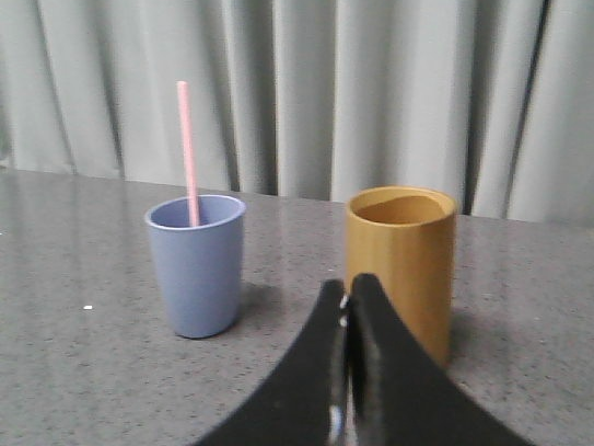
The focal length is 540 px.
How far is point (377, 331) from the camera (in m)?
0.088
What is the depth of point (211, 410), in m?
0.371
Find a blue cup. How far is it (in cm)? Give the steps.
Position in the image: (198, 260)
Edge pixels: (157, 274), (241, 257)
Size in pixels = √((241 - 157)² + (274 - 257)²) = 86 px
Actual size ≈ 6.8 cm
Depth = focal length × actual size / size in pixels = 540 × 6.8 / 86 = 42.7 cm
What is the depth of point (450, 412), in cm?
6.6
